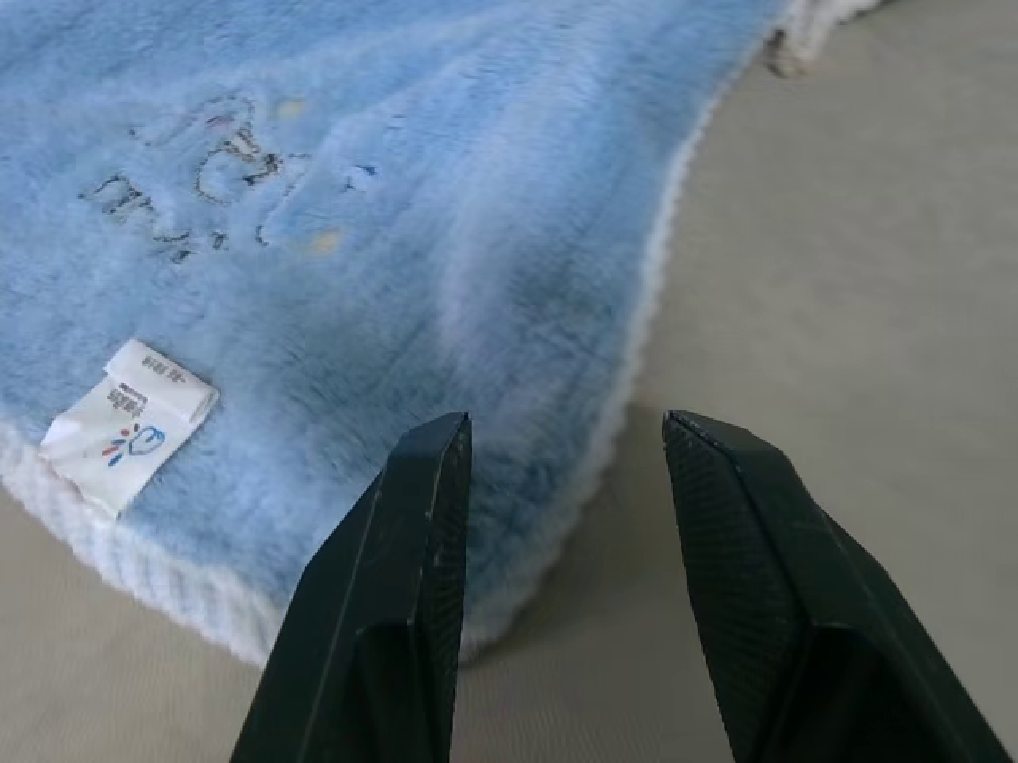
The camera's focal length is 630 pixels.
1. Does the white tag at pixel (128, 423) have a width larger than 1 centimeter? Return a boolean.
true
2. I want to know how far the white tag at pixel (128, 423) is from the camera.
Looks like 11.2 centimeters.
